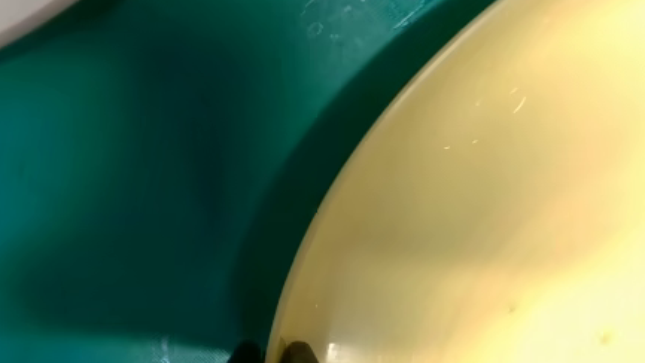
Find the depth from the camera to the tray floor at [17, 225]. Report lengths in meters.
Roughly 0.086 m.
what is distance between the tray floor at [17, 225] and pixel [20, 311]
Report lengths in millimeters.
Roughly 18 mm.
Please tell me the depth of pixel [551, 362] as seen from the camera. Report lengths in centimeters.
Roughly 11.1 cm.
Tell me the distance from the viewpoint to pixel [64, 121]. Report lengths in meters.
Roughly 0.084 m.
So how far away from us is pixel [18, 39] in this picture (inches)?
Roughly 3.1 in.
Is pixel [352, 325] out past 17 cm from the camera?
No.
